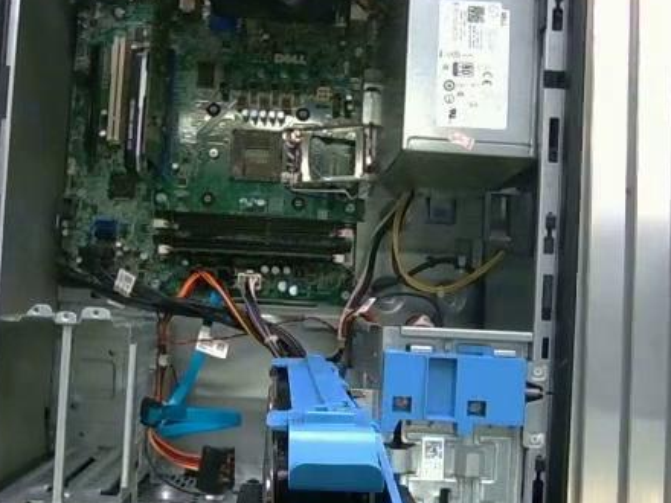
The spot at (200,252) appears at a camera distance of 19.0 in.
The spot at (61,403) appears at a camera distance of 13.4 in.
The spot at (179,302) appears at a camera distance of 16.8 in.
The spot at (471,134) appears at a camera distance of 14.7 in.
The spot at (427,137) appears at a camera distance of 14.6 in.
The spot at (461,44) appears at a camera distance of 14.8 in.
